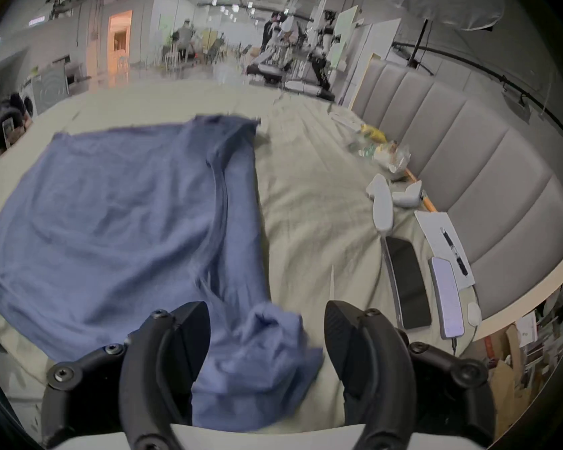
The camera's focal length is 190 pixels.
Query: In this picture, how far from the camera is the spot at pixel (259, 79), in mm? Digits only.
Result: 2591
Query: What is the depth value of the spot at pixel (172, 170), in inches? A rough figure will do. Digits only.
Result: 11
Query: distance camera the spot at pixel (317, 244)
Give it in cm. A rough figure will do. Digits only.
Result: 26
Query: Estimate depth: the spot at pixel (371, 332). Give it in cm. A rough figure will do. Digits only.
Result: 7
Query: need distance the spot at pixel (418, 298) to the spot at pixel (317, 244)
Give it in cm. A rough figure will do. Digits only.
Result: 19
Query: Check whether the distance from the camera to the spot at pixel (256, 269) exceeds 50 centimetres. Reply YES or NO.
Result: NO
